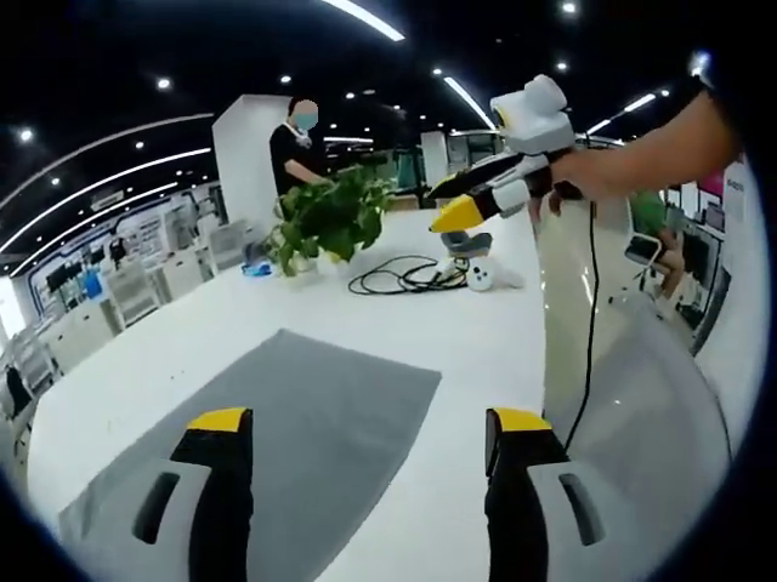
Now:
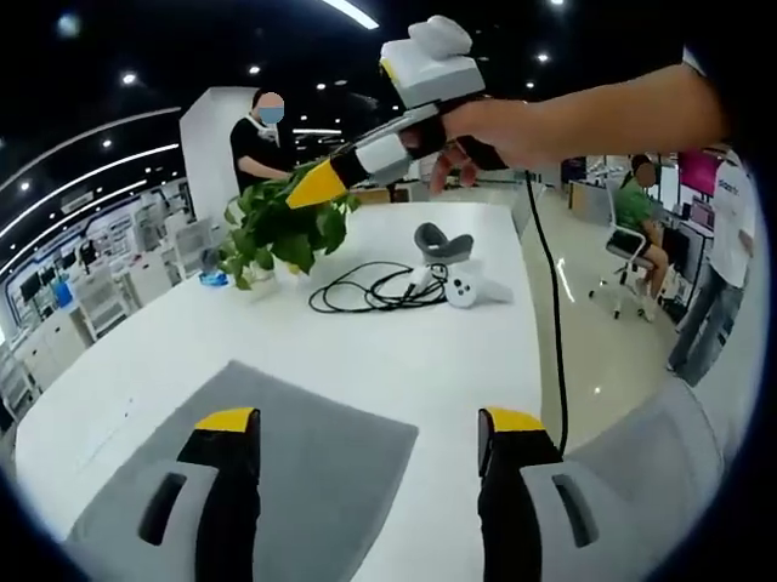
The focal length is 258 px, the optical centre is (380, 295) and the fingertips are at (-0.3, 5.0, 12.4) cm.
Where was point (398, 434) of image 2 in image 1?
[424, 379]
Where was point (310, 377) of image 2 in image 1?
[350, 340]
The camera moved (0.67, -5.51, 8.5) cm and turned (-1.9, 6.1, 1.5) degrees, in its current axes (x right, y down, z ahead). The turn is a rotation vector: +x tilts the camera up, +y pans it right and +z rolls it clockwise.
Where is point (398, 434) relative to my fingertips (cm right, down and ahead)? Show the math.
Same point in image 1: (424, 379)
Lens distortion: too large to triangulate
Estimated depth ≈ 26.4 cm
Right of the camera ≈ 2.0 cm
Down from the camera ≈ 16.0 cm
Offset = (right, down, depth) - fingertips = (2.0, 16.0, 26.4) - (-0.3, 5.0, 12.4) = (2.3, 11.0, 14.0) cm
Between the fingers? no
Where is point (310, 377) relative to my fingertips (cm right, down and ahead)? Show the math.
Same point in image 1: (350, 340)
Lens distortion: too large to triangulate
Estimated depth ≈ 35.9 cm
Right of the camera ≈ -10.5 cm
Down from the camera ≈ 12.2 cm
Offset = (right, down, depth) - fingertips = (-10.5, 12.2, 35.9) - (-0.3, 5.0, 12.4) = (-10.2, 7.2, 23.5) cm
Between the fingers? no
